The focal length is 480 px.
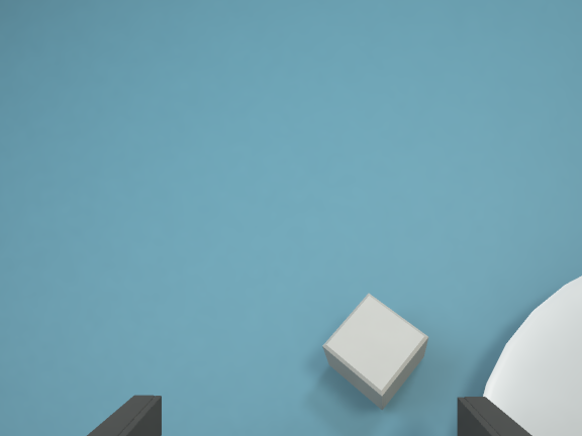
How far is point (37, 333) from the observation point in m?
0.253

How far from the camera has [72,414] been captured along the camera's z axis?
0.741 ft

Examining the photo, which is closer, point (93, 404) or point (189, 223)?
point (93, 404)

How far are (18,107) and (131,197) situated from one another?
14.2cm

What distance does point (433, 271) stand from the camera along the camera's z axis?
9.23 inches

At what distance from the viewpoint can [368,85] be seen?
31.1 cm

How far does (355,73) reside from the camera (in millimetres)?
319

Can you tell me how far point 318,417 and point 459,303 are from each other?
0.274ft

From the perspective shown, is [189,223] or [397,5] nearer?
[189,223]

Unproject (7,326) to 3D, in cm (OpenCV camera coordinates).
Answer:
(-15.3, 5.9, 25.8)

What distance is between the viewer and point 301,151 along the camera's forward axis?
29.0 centimetres

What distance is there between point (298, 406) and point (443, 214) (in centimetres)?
12.1

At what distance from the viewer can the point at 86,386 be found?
0.232 metres

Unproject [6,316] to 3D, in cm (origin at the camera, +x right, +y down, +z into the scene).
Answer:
(-15.5, 5.4, 26.2)

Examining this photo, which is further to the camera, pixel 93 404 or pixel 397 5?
pixel 397 5

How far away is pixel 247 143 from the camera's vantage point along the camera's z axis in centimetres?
30.1

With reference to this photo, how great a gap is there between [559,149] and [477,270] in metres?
0.089

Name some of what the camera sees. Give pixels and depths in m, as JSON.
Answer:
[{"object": "block", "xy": [376, 350], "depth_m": 0.188}]
